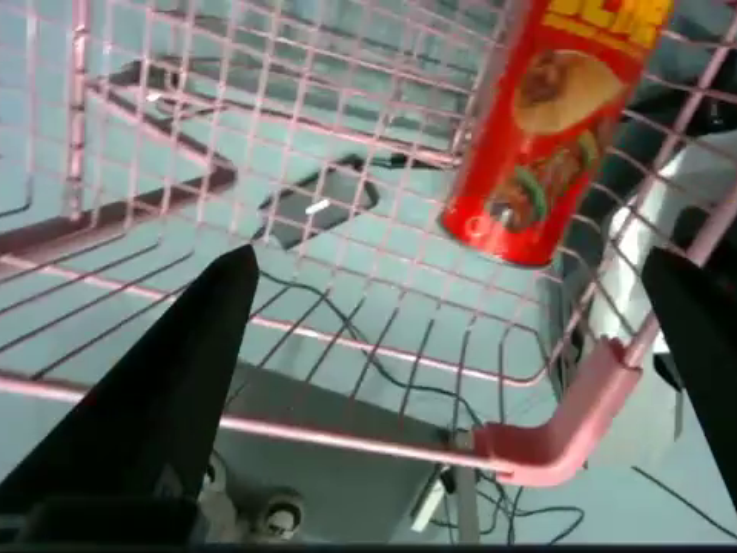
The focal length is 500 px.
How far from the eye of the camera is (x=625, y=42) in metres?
0.202

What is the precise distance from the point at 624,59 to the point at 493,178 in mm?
75

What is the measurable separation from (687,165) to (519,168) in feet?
1.777

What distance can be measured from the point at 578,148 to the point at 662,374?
27.70 inches

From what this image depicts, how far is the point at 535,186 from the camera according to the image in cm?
23.1

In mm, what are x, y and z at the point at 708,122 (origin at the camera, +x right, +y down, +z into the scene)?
(470, -214, 643)

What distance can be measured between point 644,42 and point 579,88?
3.2cm

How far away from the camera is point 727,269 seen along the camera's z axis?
0.713 metres

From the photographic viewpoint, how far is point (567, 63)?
21.0cm

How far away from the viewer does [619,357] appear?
0.217 metres

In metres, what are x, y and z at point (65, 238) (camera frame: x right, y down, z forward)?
(-0.208, -0.026, 0.367)

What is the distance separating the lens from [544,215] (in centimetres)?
23.7

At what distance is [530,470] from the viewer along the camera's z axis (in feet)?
0.797

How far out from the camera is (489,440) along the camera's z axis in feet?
0.853

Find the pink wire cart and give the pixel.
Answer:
(539,446)
